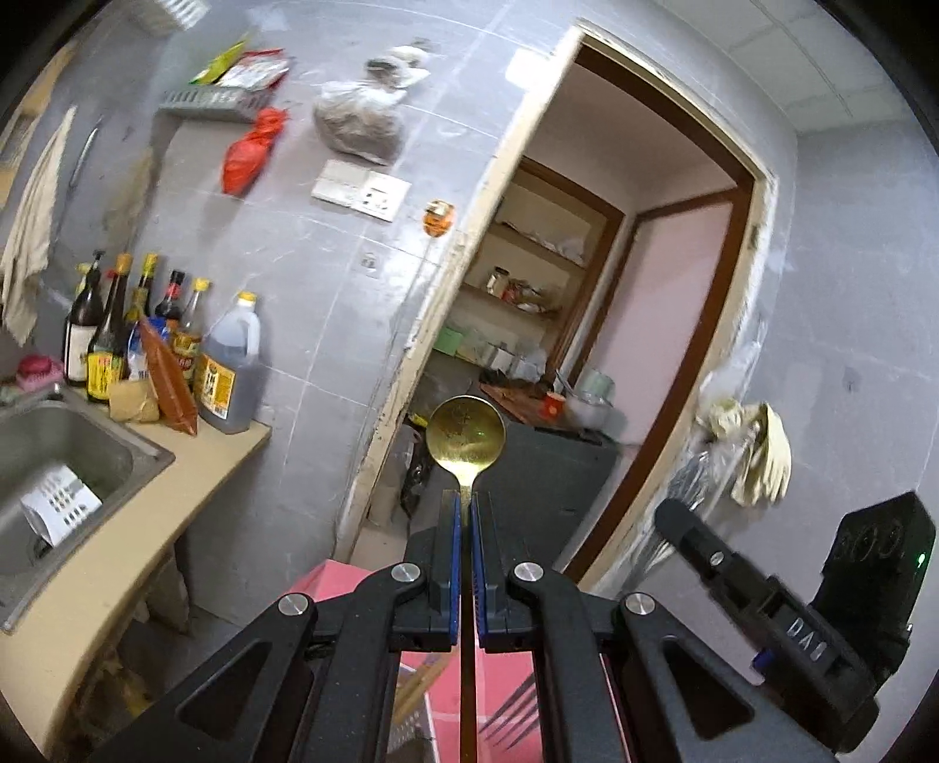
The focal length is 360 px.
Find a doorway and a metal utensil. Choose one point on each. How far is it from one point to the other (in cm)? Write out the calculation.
Doorway: at (614, 271), depth ≈ 176.5 cm
Metal utensil: at (464, 427), depth ≈ 13.2 cm
Difference across the image ≈ 112.3 cm
Depth difference = 176.5 - 13.2 = 163.3 cm
Total distance = √(difference across the image² + depth difference²) = √(112.3² + 163.3²) = 198.2 cm
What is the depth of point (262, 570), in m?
0.77
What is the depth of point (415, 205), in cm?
58.9
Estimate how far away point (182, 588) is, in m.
0.69
